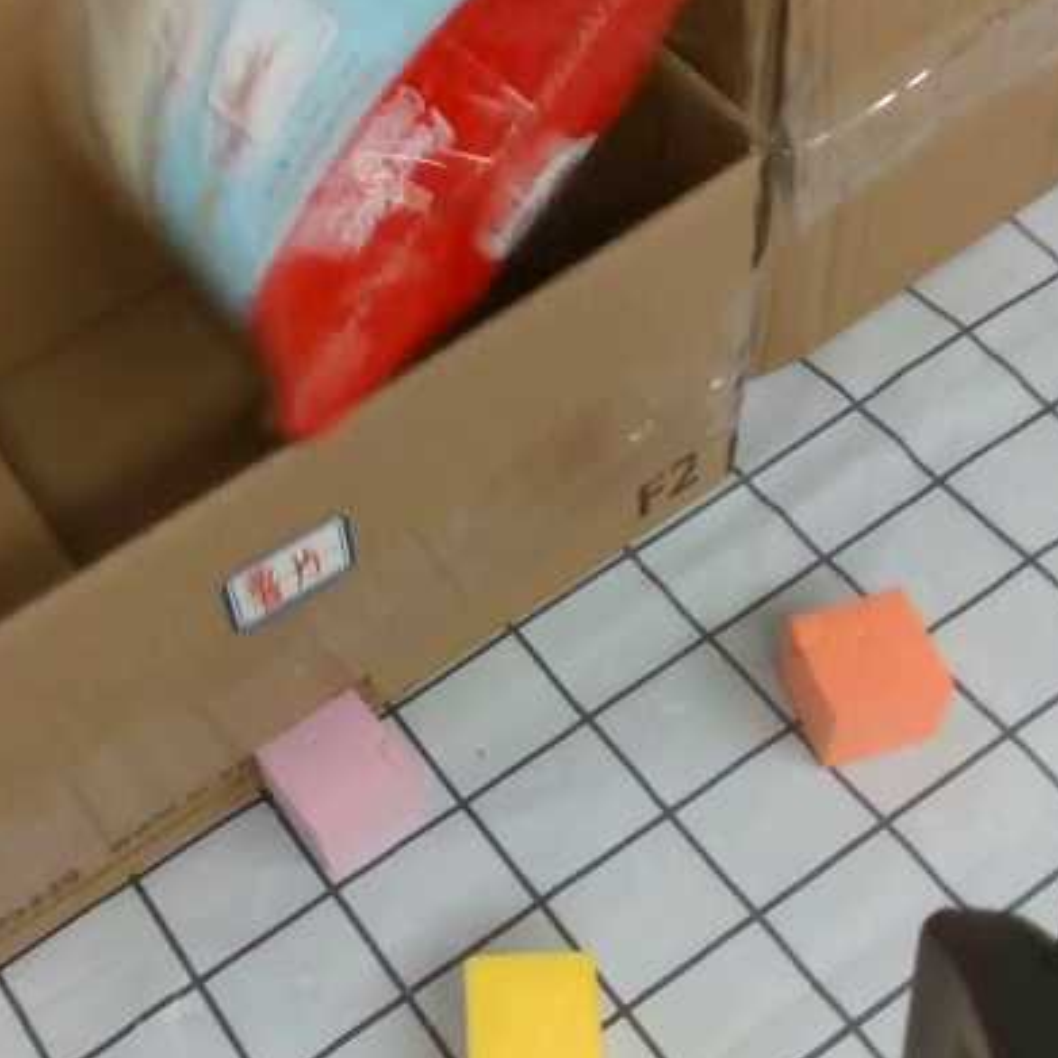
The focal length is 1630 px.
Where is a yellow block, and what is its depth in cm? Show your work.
Location: (531, 999)
Endpoints: (469, 1021), (599, 1021)
Span in the image = 599 - 469 = 130 px
True span ≈ 3.5 cm
Distance = focal length · true span / span in the image = 1630 · 3.5 / 130 = 43.9 cm
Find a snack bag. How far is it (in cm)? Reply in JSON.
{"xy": [345, 125], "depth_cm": 38.4}
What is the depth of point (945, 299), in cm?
58.9
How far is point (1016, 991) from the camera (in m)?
0.097
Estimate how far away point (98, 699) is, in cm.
41.9
